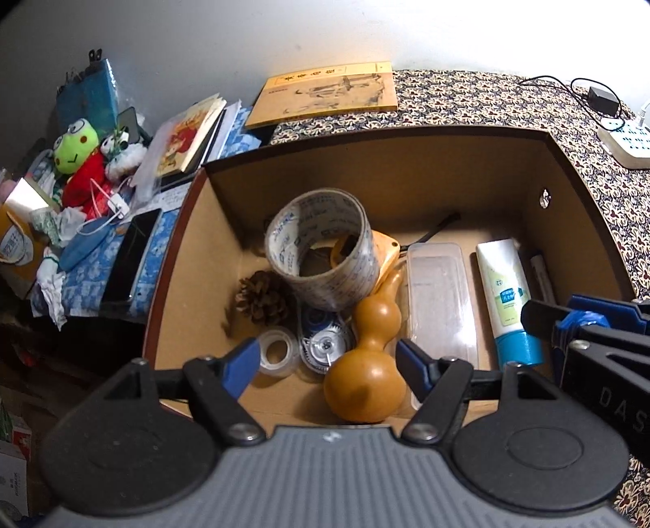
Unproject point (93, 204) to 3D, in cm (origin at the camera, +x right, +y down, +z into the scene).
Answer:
(-48.1, -13.0, 45.0)

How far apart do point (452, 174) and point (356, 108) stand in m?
0.24

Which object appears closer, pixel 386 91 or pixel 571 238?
pixel 571 238

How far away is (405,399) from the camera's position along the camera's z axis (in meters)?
0.21

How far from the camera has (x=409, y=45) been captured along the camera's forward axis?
0.45 m

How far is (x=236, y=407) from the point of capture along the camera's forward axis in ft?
0.23

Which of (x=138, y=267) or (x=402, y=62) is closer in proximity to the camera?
(x=138, y=267)

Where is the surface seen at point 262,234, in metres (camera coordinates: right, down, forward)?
(-0.078, -0.038, 0.320)

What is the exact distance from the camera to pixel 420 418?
0.07m

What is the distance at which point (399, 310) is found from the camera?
0.771ft

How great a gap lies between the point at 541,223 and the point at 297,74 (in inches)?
20.45

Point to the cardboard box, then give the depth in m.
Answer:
(406, 162), 0.245 m

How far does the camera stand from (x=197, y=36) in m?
0.43

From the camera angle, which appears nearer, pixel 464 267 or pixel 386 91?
pixel 464 267

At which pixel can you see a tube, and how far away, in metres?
[506,296], 0.224 metres

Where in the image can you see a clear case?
(440, 300)

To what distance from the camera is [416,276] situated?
0.25 meters

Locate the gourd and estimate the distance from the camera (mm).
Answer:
(367,365), 193 mm

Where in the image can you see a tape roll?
(320, 247)

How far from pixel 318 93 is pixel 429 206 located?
320 mm

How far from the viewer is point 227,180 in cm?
26.0

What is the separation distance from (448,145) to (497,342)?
169mm
